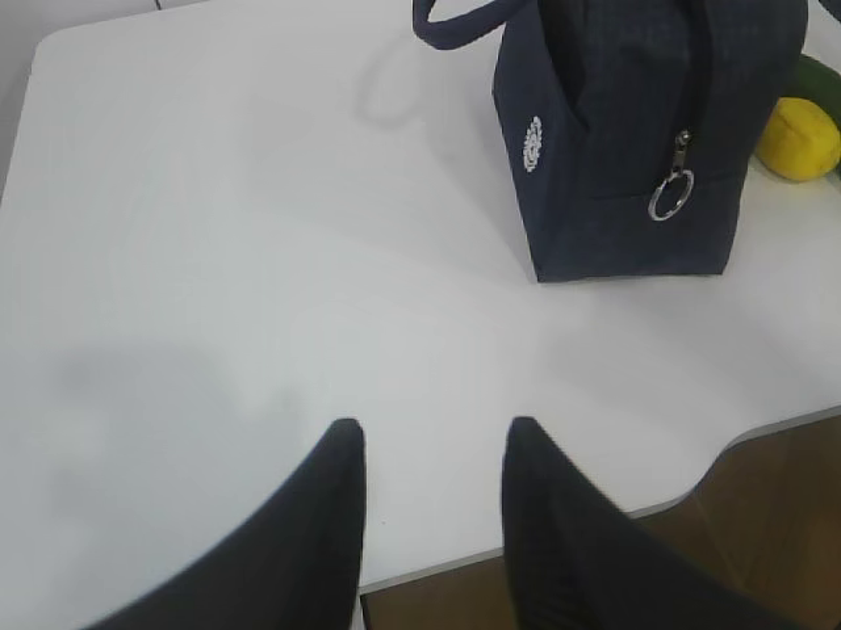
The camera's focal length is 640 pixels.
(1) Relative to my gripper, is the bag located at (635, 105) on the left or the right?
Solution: Right.
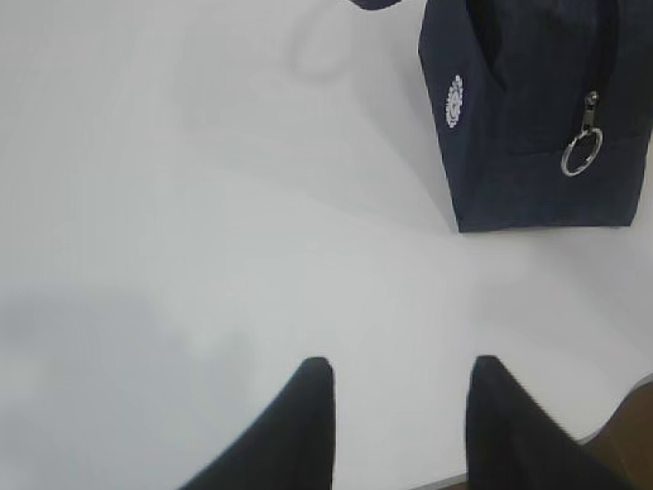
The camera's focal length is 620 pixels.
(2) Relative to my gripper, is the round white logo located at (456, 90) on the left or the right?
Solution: Right.
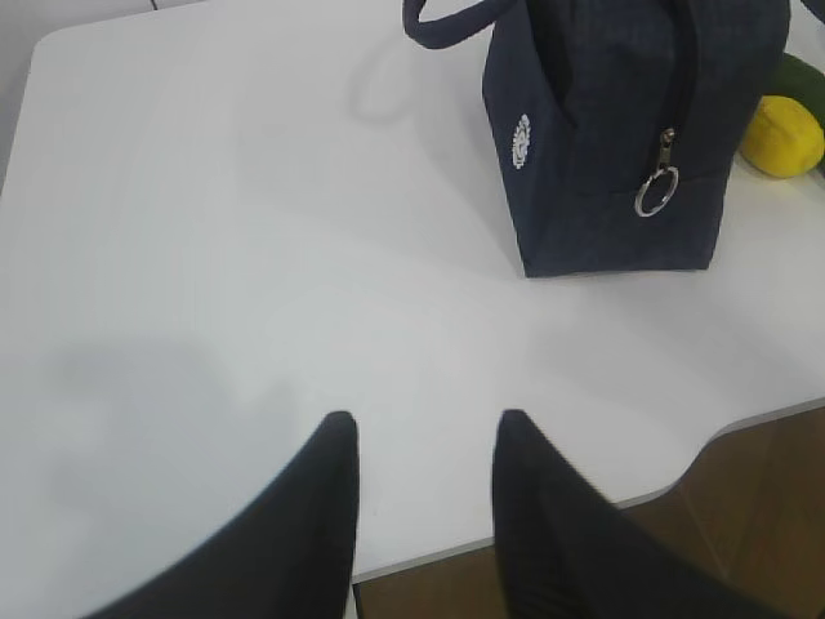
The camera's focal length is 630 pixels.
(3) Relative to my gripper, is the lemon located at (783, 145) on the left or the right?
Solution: Right.
